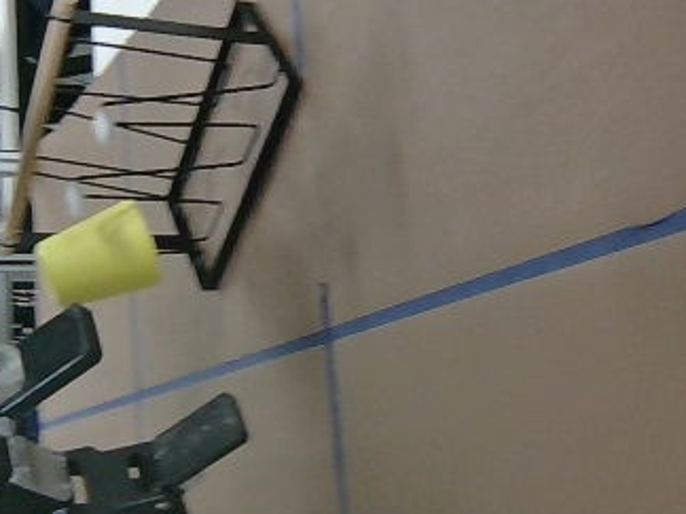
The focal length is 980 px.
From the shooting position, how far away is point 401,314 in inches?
19.88

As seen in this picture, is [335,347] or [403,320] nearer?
[403,320]

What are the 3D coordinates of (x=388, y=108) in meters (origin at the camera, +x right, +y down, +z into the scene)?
(0.024, -0.079, 0.520)

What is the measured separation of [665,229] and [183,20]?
404 millimetres

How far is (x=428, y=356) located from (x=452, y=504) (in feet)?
0.234

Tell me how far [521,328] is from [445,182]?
0.281 ft

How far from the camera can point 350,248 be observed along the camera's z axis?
1.761ft

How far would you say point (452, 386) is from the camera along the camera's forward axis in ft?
1.563

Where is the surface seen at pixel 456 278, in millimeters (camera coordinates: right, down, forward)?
(55, 10, 478)

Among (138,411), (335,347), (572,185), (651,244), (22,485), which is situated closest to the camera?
(22,485)

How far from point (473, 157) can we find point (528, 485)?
15.5 cm

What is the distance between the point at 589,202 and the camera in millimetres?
425

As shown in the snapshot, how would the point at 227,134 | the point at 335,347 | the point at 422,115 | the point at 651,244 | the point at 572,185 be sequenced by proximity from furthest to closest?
the point at 227,134 → the point at 335,347 → the point at 422,115 → the point at 572,185 → the point at 651,244

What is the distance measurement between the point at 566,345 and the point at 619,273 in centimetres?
4.0

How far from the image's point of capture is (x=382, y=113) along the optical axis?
524 millimetres

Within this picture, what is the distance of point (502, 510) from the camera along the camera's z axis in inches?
17.70

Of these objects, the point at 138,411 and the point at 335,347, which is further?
the point at 138,411

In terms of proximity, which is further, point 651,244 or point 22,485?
point 651,244

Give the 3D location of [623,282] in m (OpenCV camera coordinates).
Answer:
(0.116, 0.010, 0.411)

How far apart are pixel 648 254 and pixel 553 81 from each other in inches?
3.63

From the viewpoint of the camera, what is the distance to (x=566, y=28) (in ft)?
1.439

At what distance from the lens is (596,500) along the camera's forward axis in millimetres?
415

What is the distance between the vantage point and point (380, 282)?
518 millimetres
